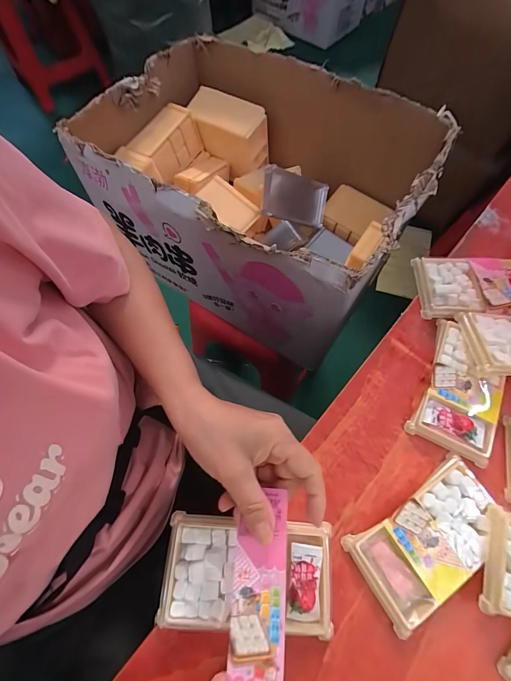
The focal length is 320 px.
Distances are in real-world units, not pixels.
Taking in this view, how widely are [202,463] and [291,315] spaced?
30.5cm

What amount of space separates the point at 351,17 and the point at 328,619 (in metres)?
2.30

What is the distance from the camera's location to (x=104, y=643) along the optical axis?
299 millimetres

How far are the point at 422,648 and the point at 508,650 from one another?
0.07 m

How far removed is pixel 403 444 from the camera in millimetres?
316

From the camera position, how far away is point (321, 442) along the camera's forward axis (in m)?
0.32

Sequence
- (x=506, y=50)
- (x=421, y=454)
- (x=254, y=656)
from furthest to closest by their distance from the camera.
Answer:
(x=506, y=50) → (x=421, y=454) → (x=254, y=656)

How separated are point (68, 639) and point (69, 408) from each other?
0.838 ft

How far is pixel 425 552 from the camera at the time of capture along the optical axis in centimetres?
26.8

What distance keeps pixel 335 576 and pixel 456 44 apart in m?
1.33

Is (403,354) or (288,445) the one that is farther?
(403,354)

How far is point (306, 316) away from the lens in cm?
47.7

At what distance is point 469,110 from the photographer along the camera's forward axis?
3.549ft

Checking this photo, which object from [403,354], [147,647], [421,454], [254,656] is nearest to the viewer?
[254,656]

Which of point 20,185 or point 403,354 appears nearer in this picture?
point 20,185

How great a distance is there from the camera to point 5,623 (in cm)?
23.4

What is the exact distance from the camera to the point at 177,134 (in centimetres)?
62.1

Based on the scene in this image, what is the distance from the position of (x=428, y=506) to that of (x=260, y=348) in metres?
0.44

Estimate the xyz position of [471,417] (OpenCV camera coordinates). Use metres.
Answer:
(0.211, 0.075, 0.313)

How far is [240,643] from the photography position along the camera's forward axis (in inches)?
8.54

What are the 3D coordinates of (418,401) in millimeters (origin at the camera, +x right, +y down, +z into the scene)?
(166, 62, 329)

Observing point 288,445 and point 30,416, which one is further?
point 288,445

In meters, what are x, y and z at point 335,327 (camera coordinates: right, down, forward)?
(0.117, -0.019, 0.471)
